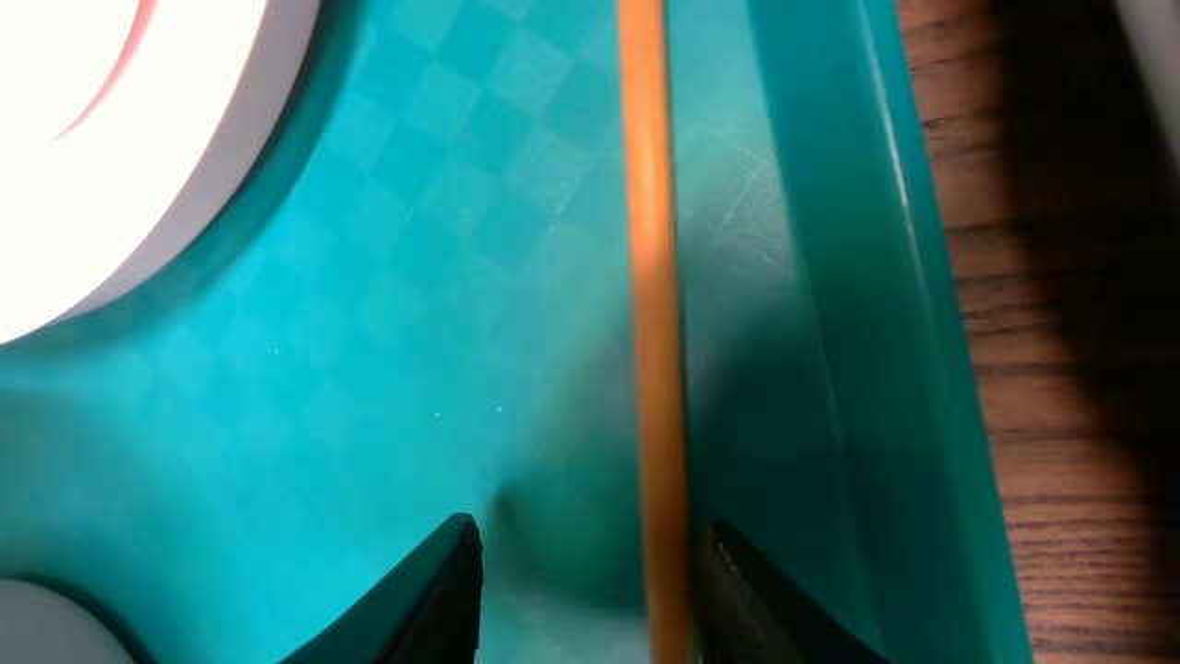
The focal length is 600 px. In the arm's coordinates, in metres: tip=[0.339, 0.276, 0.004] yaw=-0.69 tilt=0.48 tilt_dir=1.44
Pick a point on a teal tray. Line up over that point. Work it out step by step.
Teal tray: at (812, 277)
Spot straight below the gripper: (599, 528)
Offset right in the picture ≈ 0.034 m
Offset up in the picture ≈ 0.044 m
Picture right, in the arm's axes = (cos(yaw), sin(yaw)) = (cos(-0.69), sin(-0.69)) = (0.771, -0.637)
Picture up, in the arm's axes = (-sin(yaw), cos(yaw)) = (0.637, 0.771)
Move = offset right × picture right + offset up × picture up = 0.034 × (0.771, -0.637) + 0.044 × (0.637, 0.771) = (0.054, 0.012) m
Goal = tip + move = (0.339, 0.276) + (0.054, 0.012) = (0.393, 0.288) m
Distance to move = √(0.054² + 0.012²) = 0.055 m
Lined up to begin with (within 0.02 m)? 0.055 ≥ 0.02, so no
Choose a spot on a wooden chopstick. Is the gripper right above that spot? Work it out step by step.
Wooden chopstick: at (642, 277)
Spot straight below the gripper: (599, 528)
Offset right in the picture ≈ 0.008 m
Offset up in the picture ≈ 0.044 m
Picture right, in the arm's axes = (cos(yaw), sin(yaw)) = (cos(-0.69), sin(-0.69)) = (0.771, -0.637)
Picture up, in the arm's axes = (-sin(yaw), cos(yaw)) = (0.637, 0.771)
Move = offset right × picture right + offset up × picture up = 0.008 × (0.771, -0.637) + 0.044 × (0.637, 0.771) = (0.034, 0.029) m
Goal = tip + move = (0.339, 0.276) + (0.034, 0.029) = (0.373, 0.305) m
Distance to move = √(0.034² + 0.029²) = 0.045 m
Lined up (within 0.02 m)? 0.045 ≥ 0.02, so no
